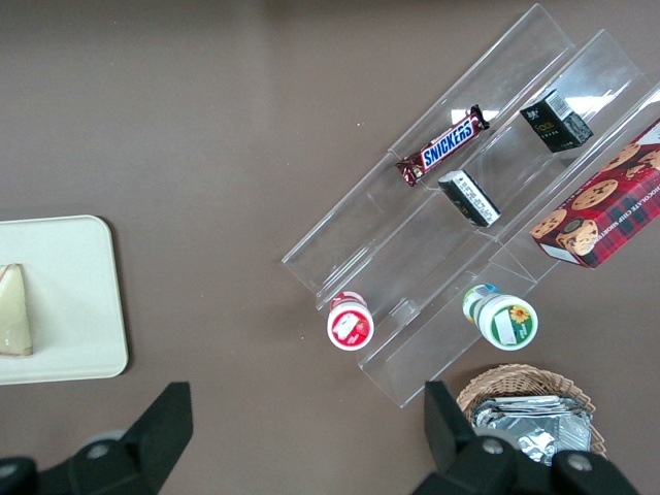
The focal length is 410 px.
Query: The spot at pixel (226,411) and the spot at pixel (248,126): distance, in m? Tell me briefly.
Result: distance from the spot at pixel (226,411) to the spot at pixel (248,126) is roughly 0.445 meters
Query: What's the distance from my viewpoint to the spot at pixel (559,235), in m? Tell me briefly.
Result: From the lens, the spot at pixel (559,235) is about 0.404 meters away.
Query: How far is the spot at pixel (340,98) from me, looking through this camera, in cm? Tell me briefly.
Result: The depth of the spot at pixel (340,98) is 60.0 centimeters.
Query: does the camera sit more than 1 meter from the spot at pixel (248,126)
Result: no
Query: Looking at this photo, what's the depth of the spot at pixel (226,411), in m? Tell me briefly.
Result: The spot at pixel (226,411) is at a depth of 0.651 meters.
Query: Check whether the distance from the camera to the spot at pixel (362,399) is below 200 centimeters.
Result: yes
